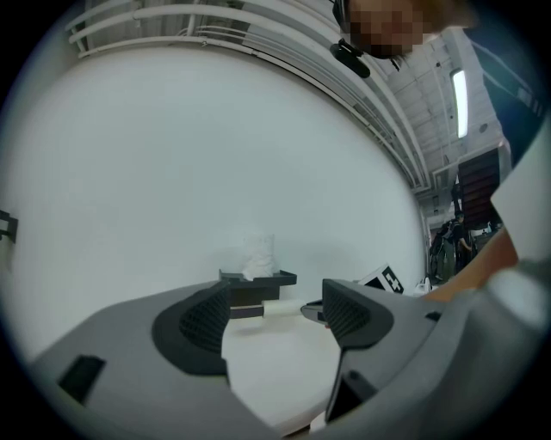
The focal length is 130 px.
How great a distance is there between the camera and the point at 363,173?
784 mm

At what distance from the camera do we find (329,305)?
0.254 feet

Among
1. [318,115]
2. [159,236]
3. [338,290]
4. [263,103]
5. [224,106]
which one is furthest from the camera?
[318,115]

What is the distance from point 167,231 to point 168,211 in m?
0.048

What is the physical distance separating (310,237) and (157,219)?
0.444 m

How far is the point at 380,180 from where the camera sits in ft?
3.146

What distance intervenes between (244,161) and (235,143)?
73 mm

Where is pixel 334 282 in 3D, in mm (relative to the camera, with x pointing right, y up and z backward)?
(41, -45, -80)

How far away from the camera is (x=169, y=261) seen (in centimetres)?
23.9

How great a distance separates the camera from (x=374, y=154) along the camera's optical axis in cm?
106.3

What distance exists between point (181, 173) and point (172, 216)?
12.0cm

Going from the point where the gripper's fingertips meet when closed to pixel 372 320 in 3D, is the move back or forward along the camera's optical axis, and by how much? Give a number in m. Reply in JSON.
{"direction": "back", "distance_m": 0.069}

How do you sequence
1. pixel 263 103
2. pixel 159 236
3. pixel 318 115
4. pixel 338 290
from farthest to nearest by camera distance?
pixel 318 115, pixel 263 103, pixel 159 236, pixel 338 290

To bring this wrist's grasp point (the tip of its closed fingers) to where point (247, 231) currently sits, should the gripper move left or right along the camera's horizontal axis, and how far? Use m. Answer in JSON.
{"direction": "left", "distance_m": 0.085}

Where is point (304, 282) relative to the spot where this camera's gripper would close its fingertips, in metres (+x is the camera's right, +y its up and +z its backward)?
(0.082, -0.153, -0.276)

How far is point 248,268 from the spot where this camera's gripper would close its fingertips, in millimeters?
166

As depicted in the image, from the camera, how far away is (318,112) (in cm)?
71.8

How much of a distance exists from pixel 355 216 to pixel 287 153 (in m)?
0.448

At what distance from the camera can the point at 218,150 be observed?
34.8 cm

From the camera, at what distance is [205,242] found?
28.6cm

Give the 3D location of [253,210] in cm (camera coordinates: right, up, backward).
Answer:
(-6.4, 2.1, -36.0)

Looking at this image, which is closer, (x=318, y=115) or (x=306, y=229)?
(x=306, y=229)

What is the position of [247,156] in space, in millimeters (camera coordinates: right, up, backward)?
(-92, 199, -390)

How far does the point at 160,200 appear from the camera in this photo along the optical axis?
25.4cm

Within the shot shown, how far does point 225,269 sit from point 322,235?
0.346 m

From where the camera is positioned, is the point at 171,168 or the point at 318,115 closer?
the point at 171,168
